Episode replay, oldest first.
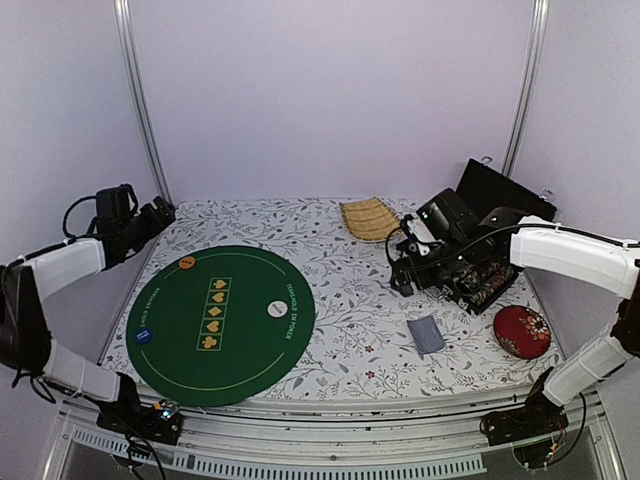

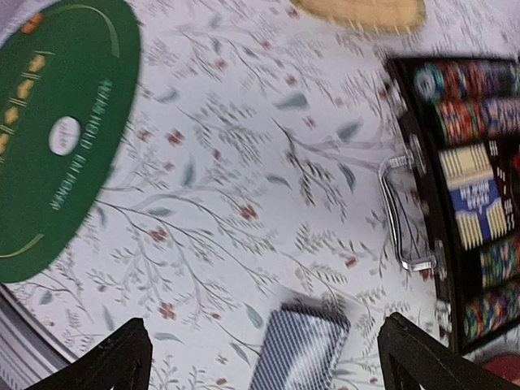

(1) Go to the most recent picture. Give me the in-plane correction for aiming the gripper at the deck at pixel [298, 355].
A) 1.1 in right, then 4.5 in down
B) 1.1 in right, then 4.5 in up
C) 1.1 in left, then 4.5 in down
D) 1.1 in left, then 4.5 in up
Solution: A
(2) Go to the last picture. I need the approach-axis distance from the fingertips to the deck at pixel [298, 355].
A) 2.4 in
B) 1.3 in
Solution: A
